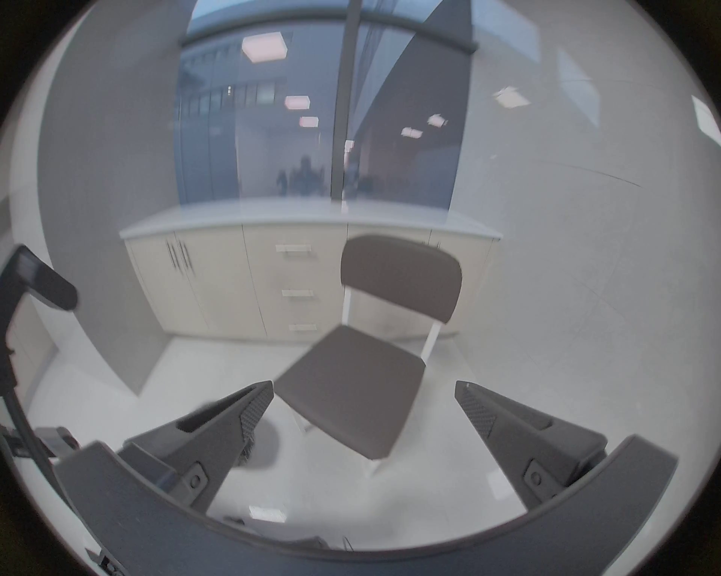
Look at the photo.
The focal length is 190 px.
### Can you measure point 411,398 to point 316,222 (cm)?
Roughly 71 cm.

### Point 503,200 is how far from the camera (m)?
Roughly 0.82 m.

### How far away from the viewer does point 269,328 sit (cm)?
Roughly 103 cm.

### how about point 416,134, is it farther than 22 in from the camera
Yes.

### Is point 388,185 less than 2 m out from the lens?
Yes.

